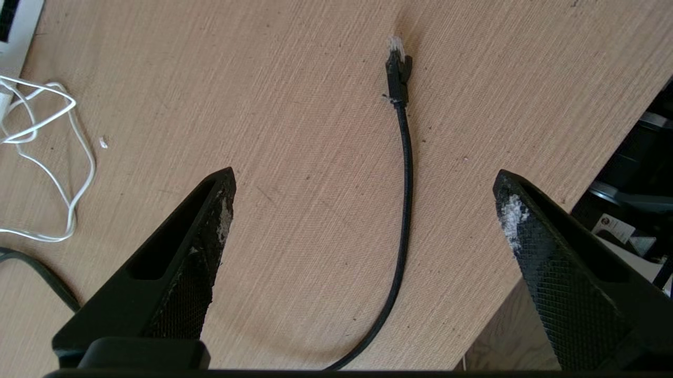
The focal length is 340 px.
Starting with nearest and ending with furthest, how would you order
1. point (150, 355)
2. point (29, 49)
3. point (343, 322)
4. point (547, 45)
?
1. point (150, 355)
2. point (547, 45)
3. point (343, 322)
4. point (29, 49)

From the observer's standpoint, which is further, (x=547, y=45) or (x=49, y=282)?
(x=49, y=282)

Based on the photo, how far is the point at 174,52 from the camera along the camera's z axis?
0.257 metres

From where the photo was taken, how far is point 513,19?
19.3cm

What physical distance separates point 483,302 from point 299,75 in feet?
0.628

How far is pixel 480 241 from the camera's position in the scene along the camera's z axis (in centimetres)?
21.4

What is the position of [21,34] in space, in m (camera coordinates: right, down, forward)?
(-0.266, -0.137, 0.293)

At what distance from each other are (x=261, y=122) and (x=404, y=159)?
0.342ft

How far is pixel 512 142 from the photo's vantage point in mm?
201

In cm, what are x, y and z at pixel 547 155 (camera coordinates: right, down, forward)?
(12.3, -2.3, 19.7)

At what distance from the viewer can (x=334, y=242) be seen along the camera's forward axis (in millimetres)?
240

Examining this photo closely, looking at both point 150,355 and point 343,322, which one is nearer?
point 150,355

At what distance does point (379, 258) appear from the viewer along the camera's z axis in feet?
0.764

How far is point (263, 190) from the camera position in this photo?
25.1cm

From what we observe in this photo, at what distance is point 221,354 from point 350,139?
20.2cm

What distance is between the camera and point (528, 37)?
0.192m
